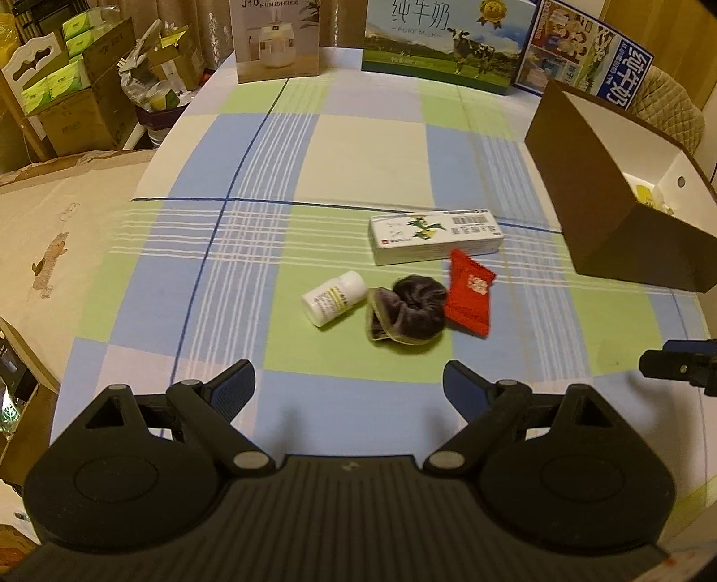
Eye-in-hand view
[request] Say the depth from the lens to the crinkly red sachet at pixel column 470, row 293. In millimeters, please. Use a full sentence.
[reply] From the viewpoint of this photo, the crinkly red sachet at pixel column 470, row 293 is 260 mm away.
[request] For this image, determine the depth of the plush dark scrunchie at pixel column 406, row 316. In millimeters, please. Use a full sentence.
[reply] In this image, the depth of the plush dark scrunchie at pixel column 406, row 316 is roughly 232 mm.
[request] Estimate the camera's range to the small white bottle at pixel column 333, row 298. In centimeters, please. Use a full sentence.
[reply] From the viewpoint of this photo, the small white bottle at pixel column 333, row 298 is 24.9 cm away.
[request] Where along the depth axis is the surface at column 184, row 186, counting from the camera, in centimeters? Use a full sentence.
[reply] The camera is separated from the surface at column 184, row 186 by 33.6 cm.
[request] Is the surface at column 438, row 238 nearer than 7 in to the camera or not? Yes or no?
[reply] No
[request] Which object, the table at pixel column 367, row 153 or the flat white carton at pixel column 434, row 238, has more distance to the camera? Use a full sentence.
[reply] Between the table at pixel column 367, row 153 and the flat white carton at pixel column 434, row 238, the more distant from the lens is the table.
